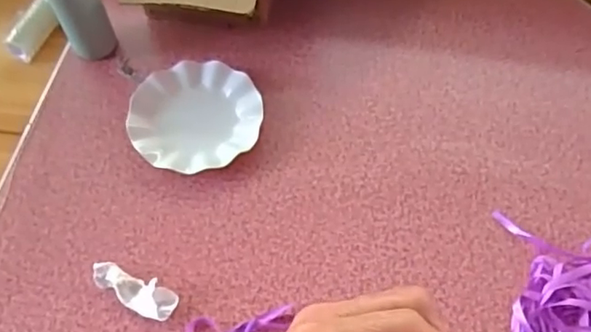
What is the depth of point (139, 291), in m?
0.672
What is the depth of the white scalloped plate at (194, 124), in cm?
80.5
